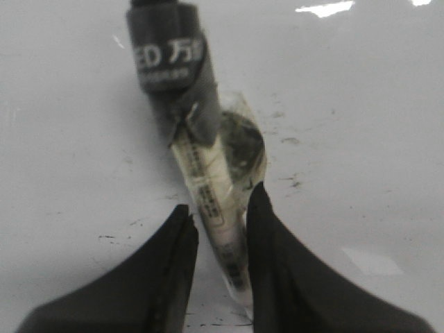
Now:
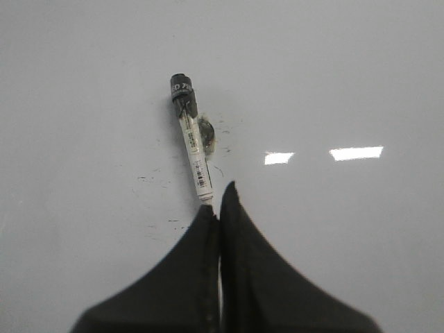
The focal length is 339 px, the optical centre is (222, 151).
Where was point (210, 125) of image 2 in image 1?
[253, 131]
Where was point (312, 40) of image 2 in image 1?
out of view
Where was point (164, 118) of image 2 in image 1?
[138, 110]
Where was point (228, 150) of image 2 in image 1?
[295, 184]
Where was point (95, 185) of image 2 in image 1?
[18, 249]
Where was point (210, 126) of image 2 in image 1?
[254, 134]
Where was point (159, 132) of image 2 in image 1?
[130, 143]
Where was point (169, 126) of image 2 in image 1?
[152, 128]
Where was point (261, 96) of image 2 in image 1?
[391, 44]
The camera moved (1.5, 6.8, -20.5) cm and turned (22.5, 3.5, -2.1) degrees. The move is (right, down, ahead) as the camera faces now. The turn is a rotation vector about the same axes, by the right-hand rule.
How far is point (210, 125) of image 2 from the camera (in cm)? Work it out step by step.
Match in image 1: (253, 131)
Lens distortion: small
Without the rotation = (253, 131) rotated by (-22.5, -3.5, 2.1) degrees = (231, 269)
Disparity in y = 269 - 125 = 144 px
Pixels from centre = 269 - 151 = 118 px
Depth = (focal length · move down - pixels from centre · move ahead) / disparity = (339 · 6.8 - 118 · (-20.5)) / 144 = (2305.2 - (-2419)) / 144 = 4724.2 / 144 = 32.8 cm
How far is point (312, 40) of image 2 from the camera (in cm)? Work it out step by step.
Match in image 1: out of view, so can't triangulate
Depth by eye ≈ 33.8 cm
